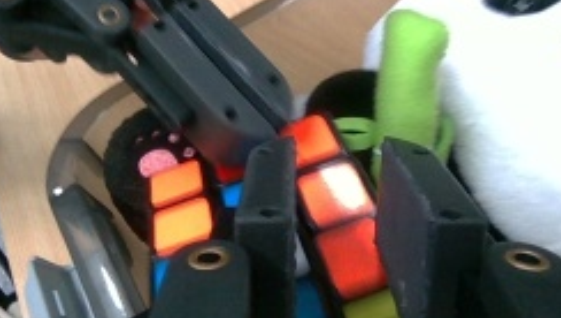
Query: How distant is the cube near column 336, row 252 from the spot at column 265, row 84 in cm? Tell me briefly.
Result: Estimated: 5.0 cm.
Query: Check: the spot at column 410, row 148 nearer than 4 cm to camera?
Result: no
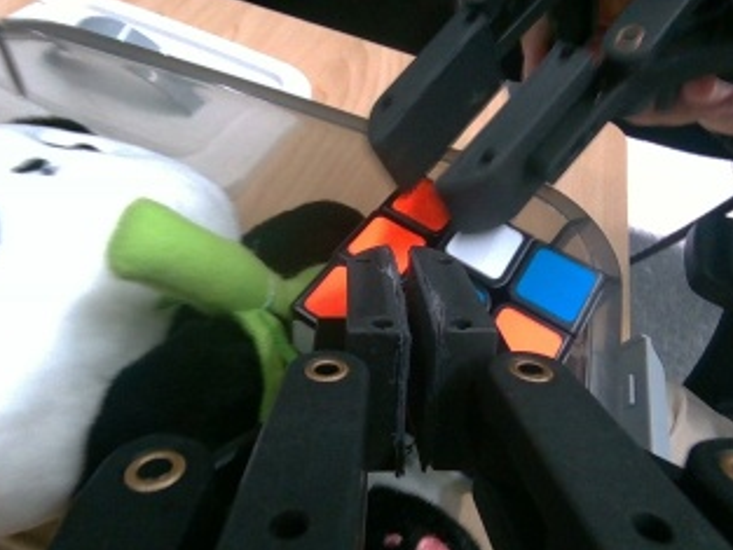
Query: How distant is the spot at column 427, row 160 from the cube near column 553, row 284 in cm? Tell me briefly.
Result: Estimated: 4.7 cm.
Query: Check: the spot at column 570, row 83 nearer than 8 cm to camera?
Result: no
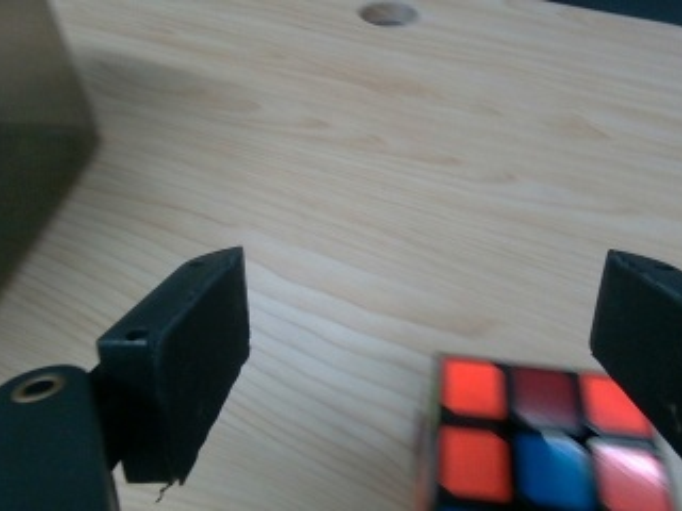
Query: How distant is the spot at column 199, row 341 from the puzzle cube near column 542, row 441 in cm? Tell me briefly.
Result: Estimated: 8.5 cm.
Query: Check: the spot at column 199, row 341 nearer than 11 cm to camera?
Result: yes
